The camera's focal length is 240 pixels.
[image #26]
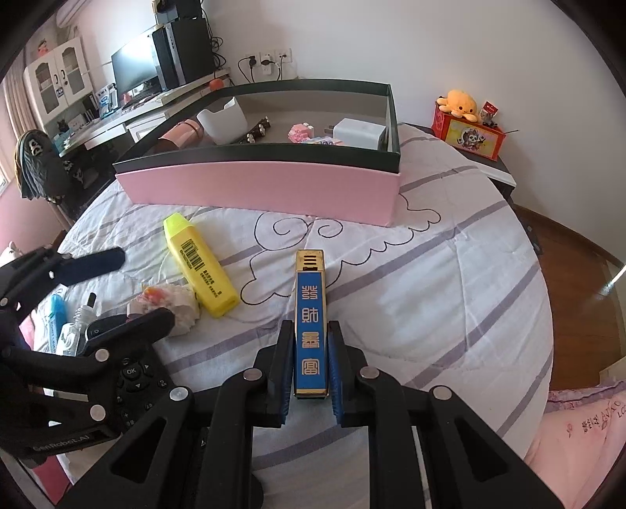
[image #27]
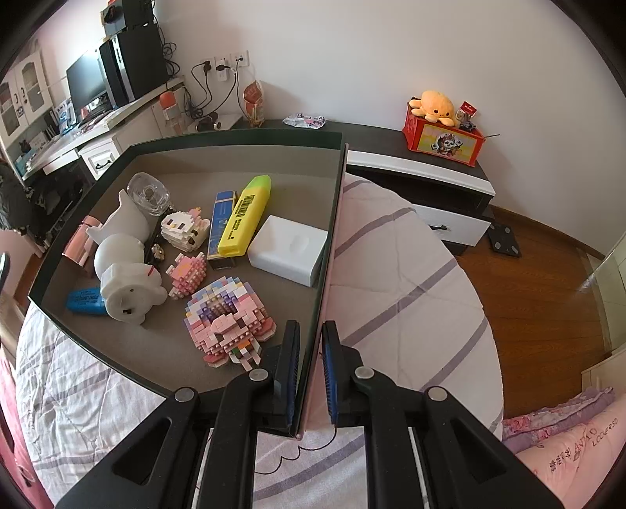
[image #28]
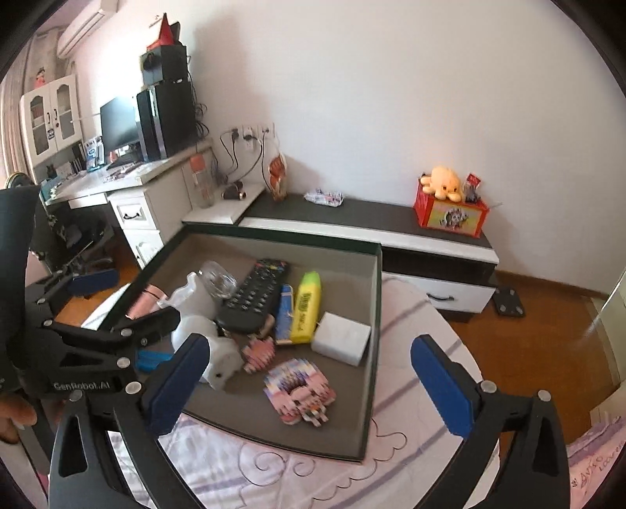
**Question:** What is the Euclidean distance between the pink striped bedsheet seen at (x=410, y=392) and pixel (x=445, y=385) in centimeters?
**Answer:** 14.6 centimetres

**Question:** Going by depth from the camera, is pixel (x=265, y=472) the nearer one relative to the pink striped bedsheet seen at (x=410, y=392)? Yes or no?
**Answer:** yes

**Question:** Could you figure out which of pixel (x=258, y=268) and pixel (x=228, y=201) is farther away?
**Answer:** pixel (x=228, y=201)

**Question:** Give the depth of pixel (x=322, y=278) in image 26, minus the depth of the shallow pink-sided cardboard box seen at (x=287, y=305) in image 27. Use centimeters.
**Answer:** -3.8 centimetres

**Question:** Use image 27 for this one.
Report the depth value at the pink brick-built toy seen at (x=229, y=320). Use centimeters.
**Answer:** 13.3 centimetres

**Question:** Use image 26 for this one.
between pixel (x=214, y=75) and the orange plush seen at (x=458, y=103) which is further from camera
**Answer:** pixel (x=214, y=75)

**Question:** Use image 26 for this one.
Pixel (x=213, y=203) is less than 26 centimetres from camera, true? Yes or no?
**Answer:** yes

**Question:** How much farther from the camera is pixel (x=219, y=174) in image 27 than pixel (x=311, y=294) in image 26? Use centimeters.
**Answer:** 13.2 centimetres

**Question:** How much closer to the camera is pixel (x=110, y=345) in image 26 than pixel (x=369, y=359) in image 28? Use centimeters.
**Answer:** 12.0 centimetres

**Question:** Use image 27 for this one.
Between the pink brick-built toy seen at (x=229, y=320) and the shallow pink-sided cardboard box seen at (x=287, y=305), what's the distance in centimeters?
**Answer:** 4.4 centimetres

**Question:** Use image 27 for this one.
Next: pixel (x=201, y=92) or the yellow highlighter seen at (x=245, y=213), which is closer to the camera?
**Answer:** the yellow highlighter seen at (x=245, y=213)

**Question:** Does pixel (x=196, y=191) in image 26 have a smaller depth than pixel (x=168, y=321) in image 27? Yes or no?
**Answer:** no

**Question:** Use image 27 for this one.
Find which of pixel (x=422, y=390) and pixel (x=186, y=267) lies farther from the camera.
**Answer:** pixel (x=186, y=267)

